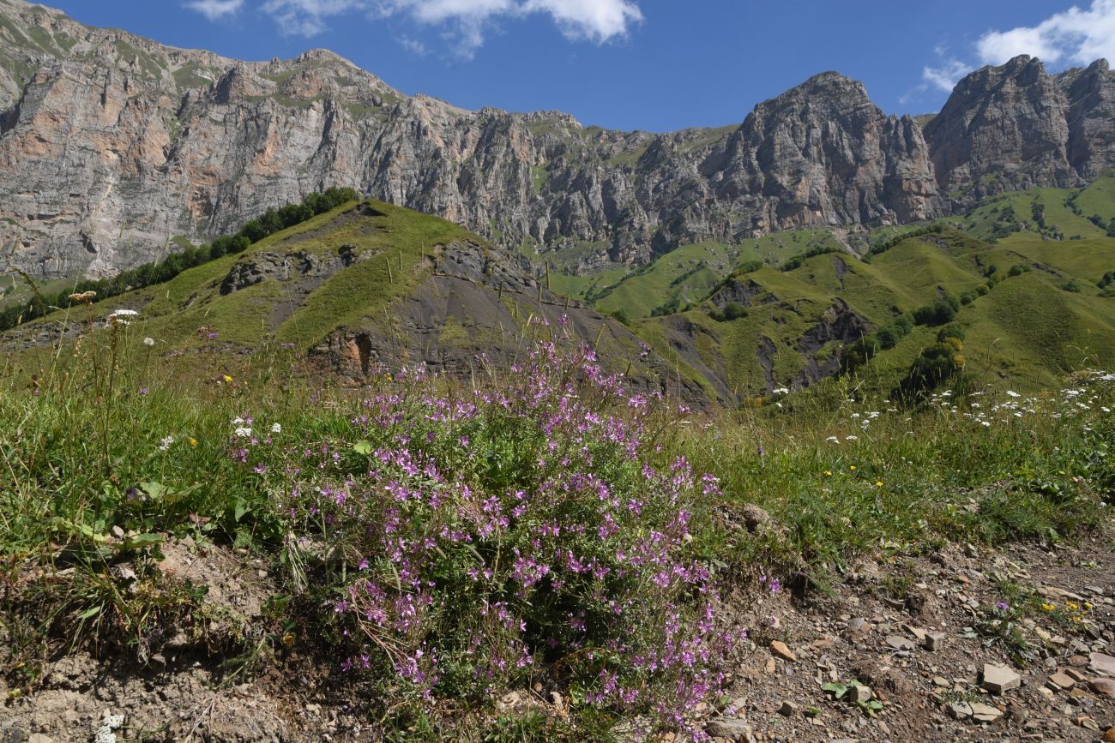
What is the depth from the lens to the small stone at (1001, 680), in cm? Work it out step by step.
Opposite edges: (981, 679), (1021, 679)
Actual span across the view ~ 22.9 cm
Apparent span = 1021 - 981 = 40 px
Focal length ~ 560 px
Depth = focal length * actual span / apparent span = 560 * 22.9 / 40 = 320.6 cm
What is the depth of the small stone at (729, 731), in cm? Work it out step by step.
Opposite edges: (706, 725), (752, 732)
Actual span across the view ~ 24.1 cm
Apparent span = sqrt((752 - 706)**2 + (732 - 725)**2) = 47 px
Depth = focal length * actual span / apparent span = 560 * 24.1 / 47 = 287.1 cm
